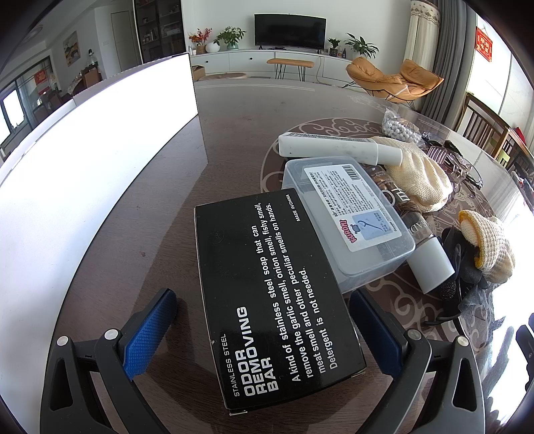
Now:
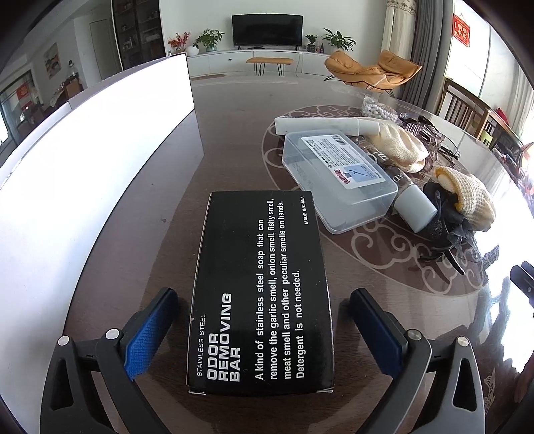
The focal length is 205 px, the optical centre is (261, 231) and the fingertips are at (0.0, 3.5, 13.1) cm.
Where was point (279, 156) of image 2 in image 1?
[280, 182]
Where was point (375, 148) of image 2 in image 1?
[394, 183]
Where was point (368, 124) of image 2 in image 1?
[389, 152]
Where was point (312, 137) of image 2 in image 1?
[318, 167]
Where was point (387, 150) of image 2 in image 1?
[408, 186]
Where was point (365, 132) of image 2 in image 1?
[384, 162]
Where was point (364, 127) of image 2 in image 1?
[384, 156]
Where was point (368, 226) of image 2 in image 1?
[371, 284]
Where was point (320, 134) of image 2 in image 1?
[329, 163]
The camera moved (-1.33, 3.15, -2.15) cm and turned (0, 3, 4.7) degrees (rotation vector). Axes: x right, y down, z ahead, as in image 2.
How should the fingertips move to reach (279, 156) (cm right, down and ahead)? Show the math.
In image 1: (280, 182)
Lens distortion: too large to triangulate
Estimated depth ≈ 18.6 cm
Right of the camera ≈ 1.7 cm
Down from the camera ≈ -7.2 cm
Offset = (right, down, depth) − fingertips = (1.7, -7.2, 18.6) − (0.0, 3.5, 13.1) = (1.7, -10.7, 5.5) cm
Is that point where the fingertips would close? no
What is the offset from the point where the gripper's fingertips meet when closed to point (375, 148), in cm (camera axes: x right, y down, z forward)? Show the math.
In image 1: (394, 183)
Lens distortion: too large to triangulate
Estimated depth ≈ 15.3 cm
Right of the camera ≈ 10.3 cm
Down from the camera ≈ -7.5 cm
Offset = (right, down, depth) − fingertips = (10.3, -7.5, 15.3) − (0.0, 3.5, 13.1) = (10.3, -11.0, 2.2) cm
Is that point where the fingertips would close? no
